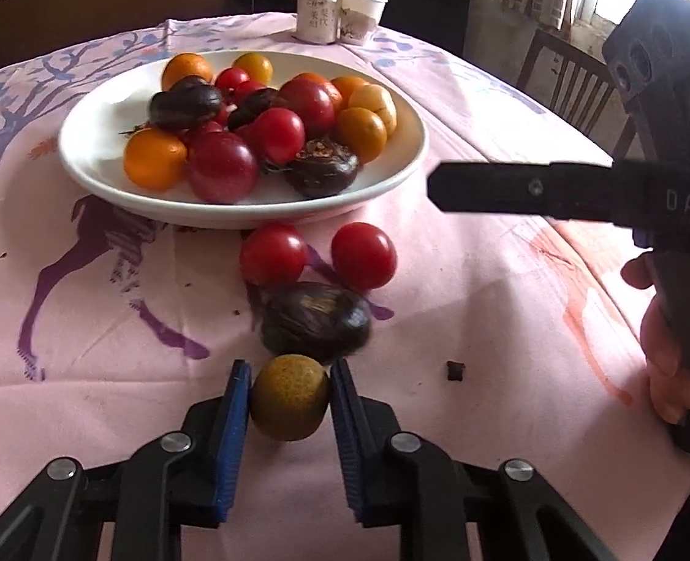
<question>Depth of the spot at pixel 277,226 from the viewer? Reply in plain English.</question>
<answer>Maybe 16.7 centimetres.</answer>
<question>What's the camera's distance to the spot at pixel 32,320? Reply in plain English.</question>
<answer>Roughly 13.3 centimetres from the viewpoint.</answer>
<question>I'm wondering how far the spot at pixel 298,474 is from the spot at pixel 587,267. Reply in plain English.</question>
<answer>Straight line: 23.0 centimetres.</answer>
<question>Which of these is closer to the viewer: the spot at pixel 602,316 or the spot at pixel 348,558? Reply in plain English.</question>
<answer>That's the spot at pixel 348,558.</answer>
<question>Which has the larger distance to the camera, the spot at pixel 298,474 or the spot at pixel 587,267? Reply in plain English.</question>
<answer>The spot at pixel 587,267 is farther.</answer>
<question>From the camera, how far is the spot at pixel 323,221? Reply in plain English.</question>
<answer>Roughly 21.1 centimetres from the viewpoint.</answer>
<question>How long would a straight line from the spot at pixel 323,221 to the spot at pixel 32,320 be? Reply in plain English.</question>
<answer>Around 16.5 centimetres, point to point.</answer>
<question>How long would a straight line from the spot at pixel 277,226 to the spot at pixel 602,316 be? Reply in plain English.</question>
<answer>roughly 20.1 centimetres</answer>
